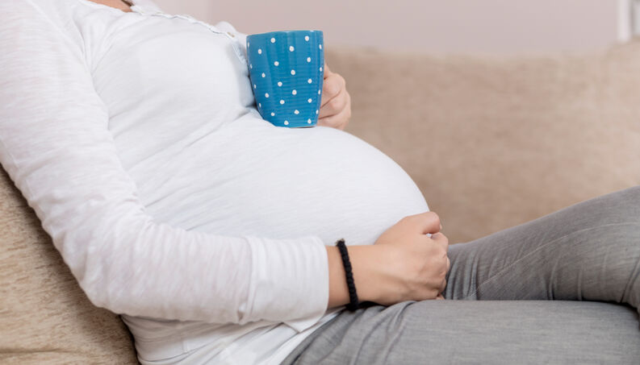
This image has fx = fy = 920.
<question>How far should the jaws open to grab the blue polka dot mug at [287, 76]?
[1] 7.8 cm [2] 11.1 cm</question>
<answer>[1] 7.8 cm</answer>
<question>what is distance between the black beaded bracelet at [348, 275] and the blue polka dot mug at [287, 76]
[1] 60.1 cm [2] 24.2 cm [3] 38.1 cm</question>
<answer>[2] 24.2 cm</answer>
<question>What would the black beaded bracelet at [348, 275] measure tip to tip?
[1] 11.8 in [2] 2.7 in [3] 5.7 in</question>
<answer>[2] 2.7 in</answer>
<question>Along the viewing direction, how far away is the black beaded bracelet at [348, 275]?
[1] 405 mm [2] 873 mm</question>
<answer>[2] 873 mm</answer>
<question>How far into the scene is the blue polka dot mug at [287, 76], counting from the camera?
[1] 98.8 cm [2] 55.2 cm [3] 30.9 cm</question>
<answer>[1] 98.8 cm</answer>
